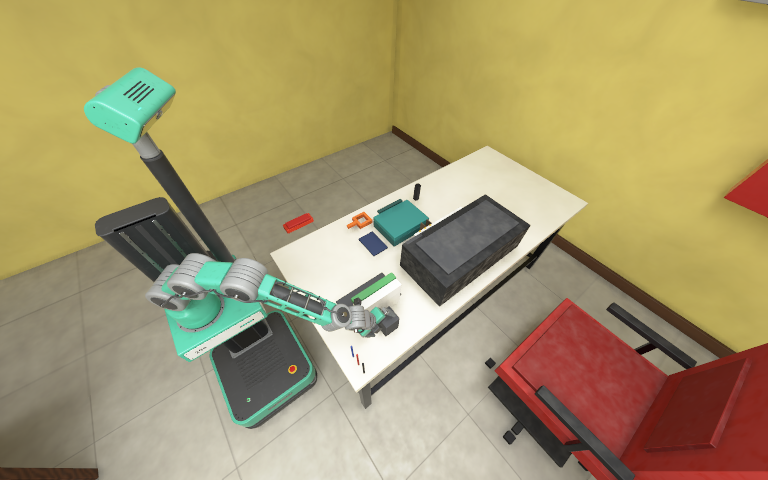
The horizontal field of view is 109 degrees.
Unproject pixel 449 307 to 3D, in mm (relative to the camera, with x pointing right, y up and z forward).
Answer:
(316, -326, 1344)

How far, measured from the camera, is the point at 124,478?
1486 mm

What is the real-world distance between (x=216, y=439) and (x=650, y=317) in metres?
3.111

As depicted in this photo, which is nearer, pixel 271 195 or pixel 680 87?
pixel 680 87

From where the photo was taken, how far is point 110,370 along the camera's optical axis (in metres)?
1.822

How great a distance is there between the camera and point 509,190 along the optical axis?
75.26 inches

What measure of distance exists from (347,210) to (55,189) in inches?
87.41

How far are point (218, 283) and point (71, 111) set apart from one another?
2.259m

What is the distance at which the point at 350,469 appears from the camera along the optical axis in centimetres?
152.9

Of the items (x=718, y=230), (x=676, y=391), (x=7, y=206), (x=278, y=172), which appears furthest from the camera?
(x=278, y=172)

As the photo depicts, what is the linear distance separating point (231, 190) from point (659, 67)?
11.425ft

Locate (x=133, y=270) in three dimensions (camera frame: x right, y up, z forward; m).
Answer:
(-2.080, -0.253, 2.313)

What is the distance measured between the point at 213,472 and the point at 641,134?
3209 millimetres

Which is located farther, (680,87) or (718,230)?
(718,230)

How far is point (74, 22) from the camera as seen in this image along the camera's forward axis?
1.673 meters

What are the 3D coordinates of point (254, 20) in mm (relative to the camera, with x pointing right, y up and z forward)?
(-1016, 1722, 2185)

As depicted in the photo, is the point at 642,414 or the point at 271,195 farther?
the point at 271,195

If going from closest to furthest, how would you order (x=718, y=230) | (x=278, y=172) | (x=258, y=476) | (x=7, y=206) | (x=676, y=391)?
1. (x=676, y=391)
2. (x=258, y=476)
3. (x=718, y=230)
4. (x=7, y=206)
5. (x=278, y=172)

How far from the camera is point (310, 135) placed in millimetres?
3113

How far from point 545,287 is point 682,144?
1.232 meters

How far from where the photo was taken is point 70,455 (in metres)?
1.542

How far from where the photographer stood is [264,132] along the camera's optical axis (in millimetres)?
2779

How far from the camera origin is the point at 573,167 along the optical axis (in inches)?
85.60
